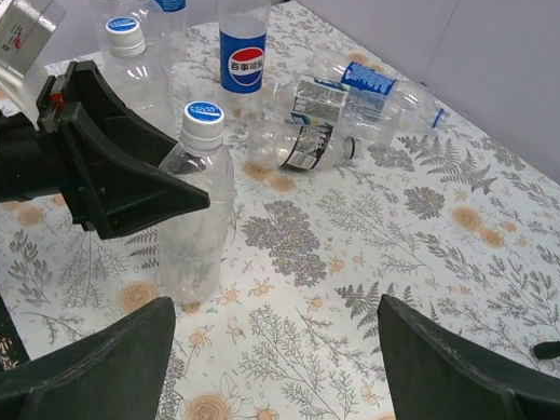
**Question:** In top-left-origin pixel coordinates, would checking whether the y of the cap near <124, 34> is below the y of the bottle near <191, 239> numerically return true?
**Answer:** yes

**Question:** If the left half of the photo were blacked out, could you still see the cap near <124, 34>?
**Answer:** no

